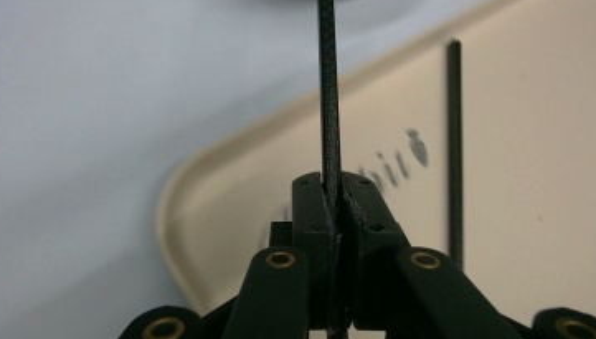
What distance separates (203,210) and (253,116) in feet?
0.174

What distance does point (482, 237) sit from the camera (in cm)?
17.0

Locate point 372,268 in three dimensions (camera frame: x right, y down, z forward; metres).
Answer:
(0.015, 0.020, 0.072)

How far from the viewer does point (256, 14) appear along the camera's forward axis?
0.203 meters

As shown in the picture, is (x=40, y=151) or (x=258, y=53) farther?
(x=258, y=53)

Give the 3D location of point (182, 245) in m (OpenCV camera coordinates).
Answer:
(-0.047, 0.031, 0.143)

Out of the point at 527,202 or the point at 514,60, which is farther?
the point at 514,60

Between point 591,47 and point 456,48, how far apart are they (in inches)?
4.15

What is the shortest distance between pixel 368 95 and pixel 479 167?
0.225ft

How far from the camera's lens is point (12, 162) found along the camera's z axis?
0.493 feet

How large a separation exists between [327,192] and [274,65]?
119 mm

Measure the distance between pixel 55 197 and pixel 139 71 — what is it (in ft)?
0.230

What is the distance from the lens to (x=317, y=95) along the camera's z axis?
0.175 metres

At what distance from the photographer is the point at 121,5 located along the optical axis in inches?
7.46

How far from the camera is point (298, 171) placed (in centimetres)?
16.7

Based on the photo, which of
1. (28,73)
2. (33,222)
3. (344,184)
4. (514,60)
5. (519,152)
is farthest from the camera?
(514,60)

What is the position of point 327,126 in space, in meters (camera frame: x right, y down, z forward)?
(0.008, -0.011, 0.095)

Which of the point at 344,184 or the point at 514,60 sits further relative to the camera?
the point at 514,60

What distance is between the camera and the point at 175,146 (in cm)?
16.5

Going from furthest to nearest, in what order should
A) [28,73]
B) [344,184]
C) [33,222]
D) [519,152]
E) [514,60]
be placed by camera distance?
1. [514,60]
2. [519,152]
3. [28,73]
4. [33,222]
5. [344,184]

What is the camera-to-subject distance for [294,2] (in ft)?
0.693

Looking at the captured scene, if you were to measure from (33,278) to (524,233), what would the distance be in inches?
8.52

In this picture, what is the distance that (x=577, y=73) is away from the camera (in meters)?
0.225
